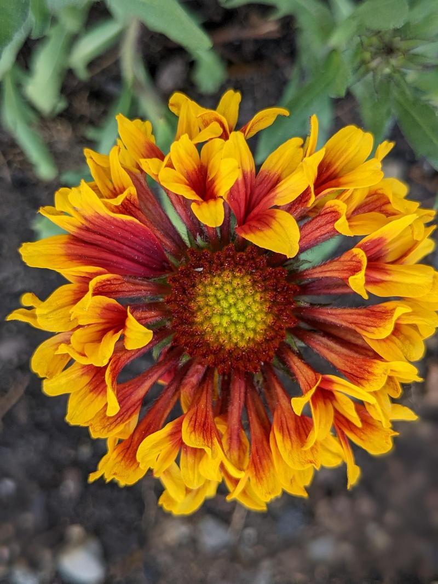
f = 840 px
<question>In terms of distance to the camera, which is greater: the yellow petal seen at column 272, row 232 or the spot at column 336, row 63? Tell me briefly.</question>
<answer>It would be the spot at column 336, row 63.</answer>
<question>How far does the yellow petal seen at column 272, row 232 sit from the flower center disc seen at column 230, row 308? Tell me briefly.</question>
<answer>About 22 mm apart.</answer>
<question>The green leaf seen at column 303, row 107 is how far from the camera? Tell me briefly.</question>
<answer>Approximately 164 mm.</answer>
<question>how far apart the spot at column 418, row 316 and the green leaf seen at column 303, row 107
Tell me briefly.</question>
<answer>It's about 50 mm.</answer>
